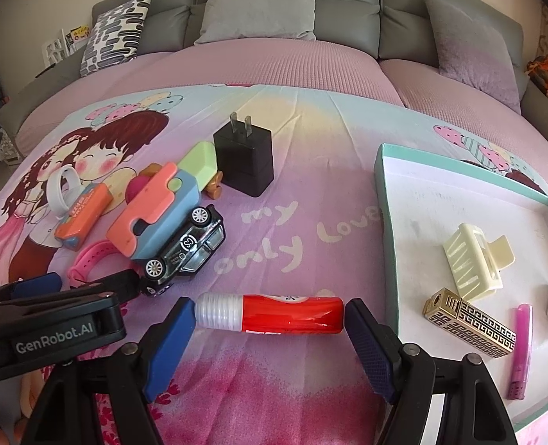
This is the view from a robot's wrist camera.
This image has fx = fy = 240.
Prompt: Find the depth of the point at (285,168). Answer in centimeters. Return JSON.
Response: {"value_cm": 21.2}

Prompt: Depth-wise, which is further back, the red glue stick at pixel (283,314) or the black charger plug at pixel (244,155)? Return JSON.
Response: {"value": "black charger plug"}

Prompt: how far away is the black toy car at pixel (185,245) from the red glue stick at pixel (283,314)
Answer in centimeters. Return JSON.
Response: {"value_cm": 7.0}

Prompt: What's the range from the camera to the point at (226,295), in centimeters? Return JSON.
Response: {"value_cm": 11.1}

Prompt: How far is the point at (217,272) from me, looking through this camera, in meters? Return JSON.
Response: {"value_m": 0.155}

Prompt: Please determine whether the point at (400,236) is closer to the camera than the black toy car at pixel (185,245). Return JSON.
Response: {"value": false}

